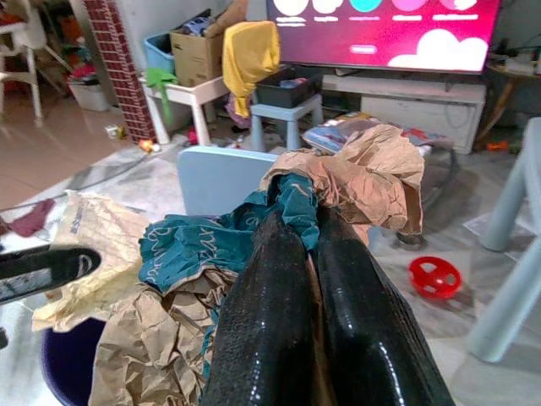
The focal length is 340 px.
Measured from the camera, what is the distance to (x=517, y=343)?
924mm

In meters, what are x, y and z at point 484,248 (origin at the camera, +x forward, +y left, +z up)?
(1.212, -0.777, -0.186)

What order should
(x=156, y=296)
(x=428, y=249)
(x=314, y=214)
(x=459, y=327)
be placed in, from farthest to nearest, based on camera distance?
(x=428, y=249), (x=459, y=327), (x=156, y=296), (x=314, y=214)

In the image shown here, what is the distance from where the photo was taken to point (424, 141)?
4.822 feet

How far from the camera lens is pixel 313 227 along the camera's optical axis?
7.8 cm

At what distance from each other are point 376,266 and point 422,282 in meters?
1.154

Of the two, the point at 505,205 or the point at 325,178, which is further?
the point at 505,205

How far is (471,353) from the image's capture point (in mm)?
914

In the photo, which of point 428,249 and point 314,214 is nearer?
point 314,214

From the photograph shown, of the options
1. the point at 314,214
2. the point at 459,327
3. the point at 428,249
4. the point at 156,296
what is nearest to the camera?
the point at 314,214

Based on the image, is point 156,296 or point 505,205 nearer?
point 156,296

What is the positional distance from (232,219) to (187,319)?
3.2cm

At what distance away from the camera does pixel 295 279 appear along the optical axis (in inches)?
2.49

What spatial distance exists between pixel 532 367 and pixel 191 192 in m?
0.967

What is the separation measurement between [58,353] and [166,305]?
0.342 m

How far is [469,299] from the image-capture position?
1.044 meters

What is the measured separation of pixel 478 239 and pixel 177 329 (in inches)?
55.44

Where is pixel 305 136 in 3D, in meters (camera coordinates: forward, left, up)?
(1.265, -0.141, 0.220)

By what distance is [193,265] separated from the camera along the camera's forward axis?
9.9 cm

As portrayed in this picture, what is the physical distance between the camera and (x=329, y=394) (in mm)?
60

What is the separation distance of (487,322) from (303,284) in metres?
1.002

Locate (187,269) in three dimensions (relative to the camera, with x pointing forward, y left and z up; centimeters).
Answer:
(9.8, 2.3, -2.1)

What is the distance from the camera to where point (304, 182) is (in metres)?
0.094
